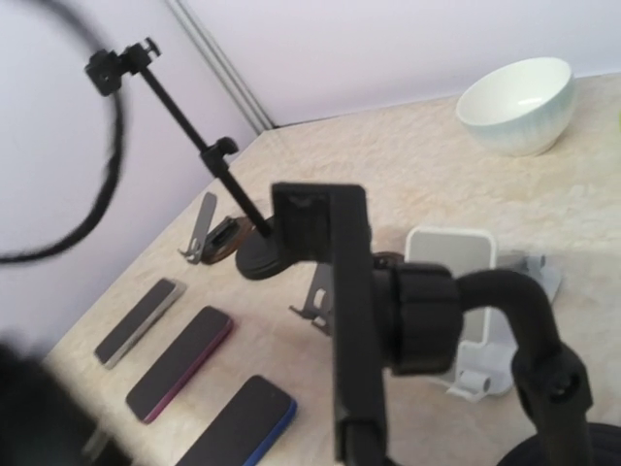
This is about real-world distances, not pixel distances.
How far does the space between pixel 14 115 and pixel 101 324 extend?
1.282 feet

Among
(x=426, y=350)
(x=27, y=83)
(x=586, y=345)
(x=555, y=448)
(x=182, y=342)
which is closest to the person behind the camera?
(x=426, y=350)

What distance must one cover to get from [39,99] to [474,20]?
2.340 ft

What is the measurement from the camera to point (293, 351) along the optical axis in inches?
17.38

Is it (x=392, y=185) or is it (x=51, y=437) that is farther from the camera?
(x=392, y=185)

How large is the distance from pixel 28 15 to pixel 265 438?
811 millimetres

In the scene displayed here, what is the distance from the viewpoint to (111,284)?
2.930 feet

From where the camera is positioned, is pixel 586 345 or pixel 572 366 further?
pixel 586 345

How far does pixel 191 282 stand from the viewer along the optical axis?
2.196 feet

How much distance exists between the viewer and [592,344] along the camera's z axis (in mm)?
284

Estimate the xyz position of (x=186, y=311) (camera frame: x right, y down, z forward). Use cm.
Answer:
(-15.1, 9.8, 61.4)

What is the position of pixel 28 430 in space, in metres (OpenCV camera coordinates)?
(-0.068, 0.048, 0.107)

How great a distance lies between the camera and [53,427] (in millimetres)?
107

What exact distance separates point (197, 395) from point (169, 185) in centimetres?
57.3

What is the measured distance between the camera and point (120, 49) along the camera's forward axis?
874 mm

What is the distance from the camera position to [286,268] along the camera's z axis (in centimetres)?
55.9

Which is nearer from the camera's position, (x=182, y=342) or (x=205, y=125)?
(x=182, y=342)

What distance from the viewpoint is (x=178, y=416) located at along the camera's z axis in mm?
459

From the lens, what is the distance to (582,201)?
378 millimetres

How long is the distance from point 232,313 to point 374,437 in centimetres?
48.6

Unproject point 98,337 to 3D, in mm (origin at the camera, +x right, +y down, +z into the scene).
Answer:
(-314, 157, 708)

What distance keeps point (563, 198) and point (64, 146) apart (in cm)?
79.0

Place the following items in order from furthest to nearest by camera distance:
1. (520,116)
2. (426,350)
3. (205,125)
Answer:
(205,125) → (520,116) → (426,350)
